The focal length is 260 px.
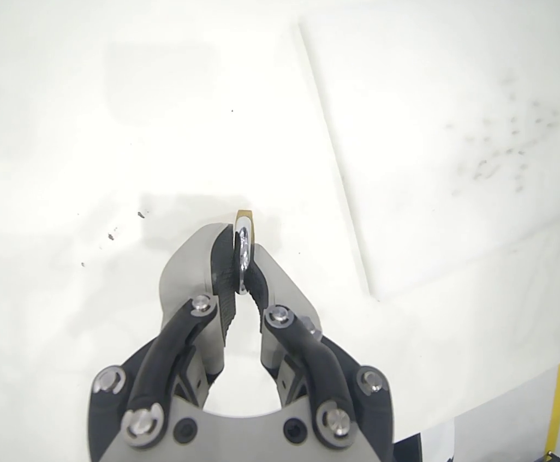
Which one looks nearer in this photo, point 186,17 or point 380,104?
point 186,17

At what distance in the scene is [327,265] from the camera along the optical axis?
0.646 feet

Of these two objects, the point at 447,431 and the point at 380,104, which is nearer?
the point at 380,104

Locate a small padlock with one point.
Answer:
(244, 258)

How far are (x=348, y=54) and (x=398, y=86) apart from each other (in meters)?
0.04

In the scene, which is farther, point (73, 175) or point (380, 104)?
point (380, 104)

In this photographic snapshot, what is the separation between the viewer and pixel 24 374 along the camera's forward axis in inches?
5.74

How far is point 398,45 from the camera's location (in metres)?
0.19

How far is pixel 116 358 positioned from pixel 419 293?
240 millimetres

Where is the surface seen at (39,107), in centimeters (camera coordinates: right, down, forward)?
(-14.0, -7.3, 13.4)

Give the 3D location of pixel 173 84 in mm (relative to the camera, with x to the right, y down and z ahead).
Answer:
(-64, -89, 154)

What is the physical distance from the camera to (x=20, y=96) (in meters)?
0.13

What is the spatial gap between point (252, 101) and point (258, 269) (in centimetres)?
11.4

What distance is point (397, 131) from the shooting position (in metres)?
0.20

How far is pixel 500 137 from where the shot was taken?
0.22 metres

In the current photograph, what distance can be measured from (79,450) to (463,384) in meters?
0.35

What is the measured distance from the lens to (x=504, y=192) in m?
0.23

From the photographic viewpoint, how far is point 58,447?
0.517 ft
